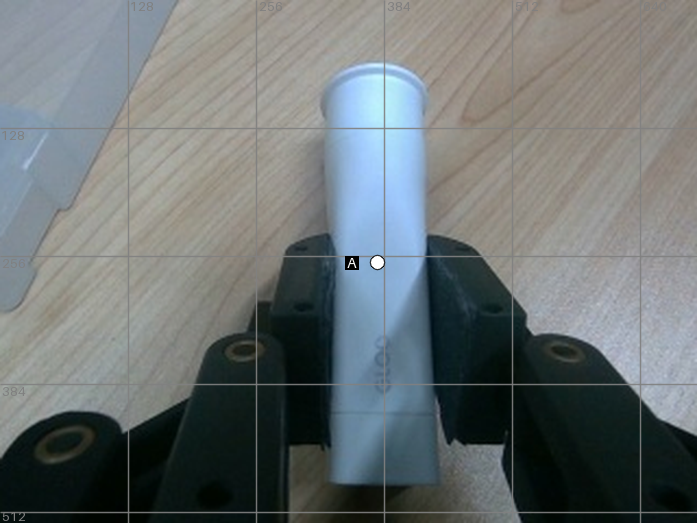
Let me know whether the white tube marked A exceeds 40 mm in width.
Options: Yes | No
No
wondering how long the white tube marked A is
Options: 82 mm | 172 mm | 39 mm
82 mm
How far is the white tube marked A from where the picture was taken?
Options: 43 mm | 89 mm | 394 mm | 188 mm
89 mm
